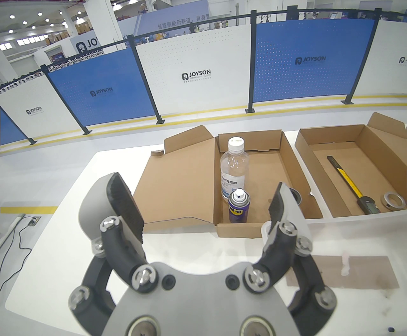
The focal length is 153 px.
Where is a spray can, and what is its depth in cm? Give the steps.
Position in the image: (239, 205)
Opposite edges: (229, 206), (249, 206)
Size in the image = 249 - 229 = 20 px
Actual size ≈ 4.0 cm
Distance from the camera = focal length × actual size / size in the image = 153 × 4.0 / 20 = 30.6 cm
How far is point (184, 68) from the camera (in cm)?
202.2
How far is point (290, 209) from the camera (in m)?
0.094
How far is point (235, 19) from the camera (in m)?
1.675
